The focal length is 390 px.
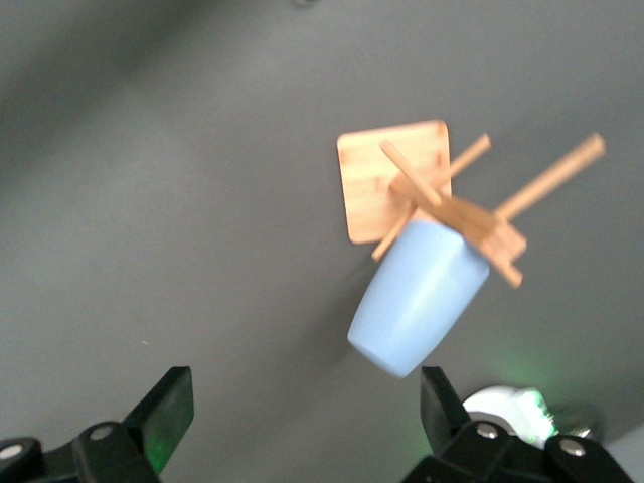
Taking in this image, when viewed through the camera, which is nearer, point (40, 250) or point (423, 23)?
point (423, 23)

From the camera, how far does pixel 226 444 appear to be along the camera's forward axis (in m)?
0.697

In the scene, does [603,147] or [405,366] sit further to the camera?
[603,147]

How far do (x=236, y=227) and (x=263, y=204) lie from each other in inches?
2.14

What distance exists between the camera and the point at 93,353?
64.1cm

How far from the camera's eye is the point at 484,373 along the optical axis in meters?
0.677

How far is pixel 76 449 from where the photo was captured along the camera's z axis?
99 mm

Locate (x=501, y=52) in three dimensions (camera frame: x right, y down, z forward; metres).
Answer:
(0.248, -0.267, 0.542)

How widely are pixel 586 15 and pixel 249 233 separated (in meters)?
0.567

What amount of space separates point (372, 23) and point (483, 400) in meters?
0.627

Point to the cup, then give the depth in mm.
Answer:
(418,297), 275 mm

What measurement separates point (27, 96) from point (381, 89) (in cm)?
49.4

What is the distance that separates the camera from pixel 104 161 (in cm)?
56.2

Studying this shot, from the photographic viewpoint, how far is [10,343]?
0.631m

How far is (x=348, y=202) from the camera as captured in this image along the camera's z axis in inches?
22.82

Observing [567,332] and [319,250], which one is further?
[567,332]

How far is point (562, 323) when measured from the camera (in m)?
0.657

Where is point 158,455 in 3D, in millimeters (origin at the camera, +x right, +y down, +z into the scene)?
(-53, 67, 123)
